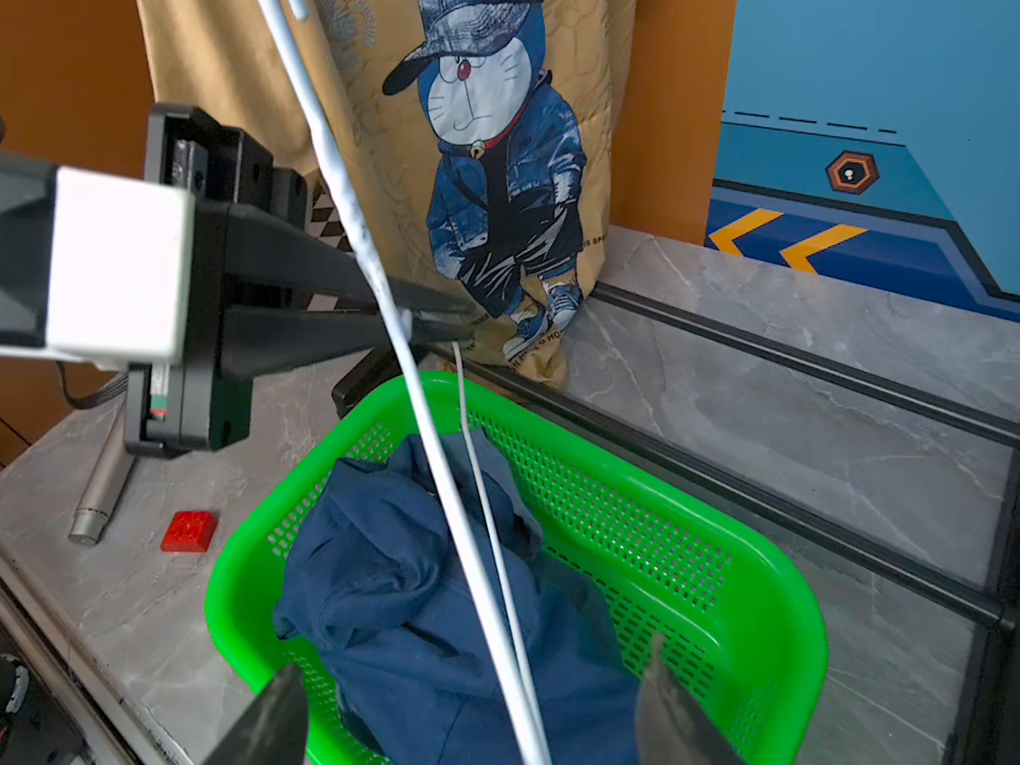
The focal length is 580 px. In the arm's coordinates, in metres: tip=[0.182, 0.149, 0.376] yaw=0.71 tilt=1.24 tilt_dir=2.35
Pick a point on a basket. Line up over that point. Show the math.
Basket: pixel (794, 635)
Where the gripper would land: below the picture
Error right in the picture ~ 0.143 m
Error up in the picture ~ 0.104 m
Picture right, in the arm's axes = (cos(yaw), sin(yaw)) = (cos(0.71), sin(0.71)) = (0.758, 0.652)
Picture up, in the arm's axes = (-sin(yaw), cos(yaw)) = (-0.652, 0.758)
Move = error right * picture right + error up * picture up = 0.143 * (0.758, 0.652) + 0.104 * (-0.652, 0.758) = (0.041, 0.172) m
Target = tip + move = (0.182, 0.149) + (0.041, 0.172) = (0.223, 0.321) m
Distance to move = sqrt(0.041**2 + 0.172**2) = 0.177 m
Lined up to begin with (within 0.02 m)? 0.177 >= 0.02, so no
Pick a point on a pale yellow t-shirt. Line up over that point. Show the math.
Pale yellow t-shirt: pixel (200, 22)
Where the gripper would land: below the picture
Error right in the picture ~ -0.148 m
Error up in the picture ~ 0.307 m
Picture right, in the arm's axes = (cos(yaw), sin(yaw)) = (cos(0.71), sin(0.71)) = (0.758, 0.652)
Picture up, in the arm's axes = (-sin(yaw), cos(yaw)) = (-0.652, 0.758)
Move = error right * picture right + error up * picture up = -0.148 * (0.758, 0.652) + 0.307 * (-0.652, 0.758) = (-0.312, 0.136) m
Target = tip + move = (0.182, 0.149) + (-0.312, 0.136) = (-0.130, 0.285) m
Distance to move = sqrt((-0.312)**2 + 0.136**2) = 0.340 m
Lined up to begin with (within 0.02 m)? 0.340 >= 0.02, so no
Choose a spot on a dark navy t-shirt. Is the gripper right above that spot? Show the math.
Dark navy t-shirt: pixel (405, 622)
Where the gripper would land: below the picture
Error right in the picture ~ -0.093 m
Error up in the picture ~ 0.118 m
Picture right, in the arm's axes = (cos(yaw), sin(yaw)) = (cos(0.71), sin(0.71)) = (0.758, 0.652)
Picture up, in the arm's axes = (-sin(yaw), cos(yaw)) = (-0.652, 0.758)
Move = error right * picture right + error up * picture up = -0.093 * (0.758, 0.652) + 0.118 * (-0.652, 0.758) = (-0.147, 0.029) m
Target = tip + move = (0.182, 0.149) + (-0.147, 0.029) = (0.035, 0.178) m
Distance to move = sqrt((-0.147)**2 + 0.029**2) = 0.150 m
Lined up (within 0.02 m)? 0.150 >= 0.02, so no
